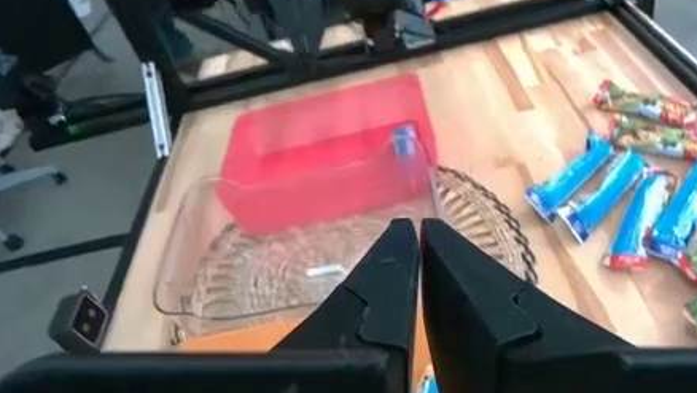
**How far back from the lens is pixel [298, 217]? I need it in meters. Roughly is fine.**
0.60 meters.

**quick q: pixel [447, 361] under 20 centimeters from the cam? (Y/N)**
Y.

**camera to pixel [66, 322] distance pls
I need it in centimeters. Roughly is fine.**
54 centimeters.

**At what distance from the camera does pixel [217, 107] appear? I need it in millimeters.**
877 millimeters.

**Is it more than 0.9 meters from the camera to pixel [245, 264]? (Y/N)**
N.

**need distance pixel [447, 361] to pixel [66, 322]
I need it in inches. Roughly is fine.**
22 inches.

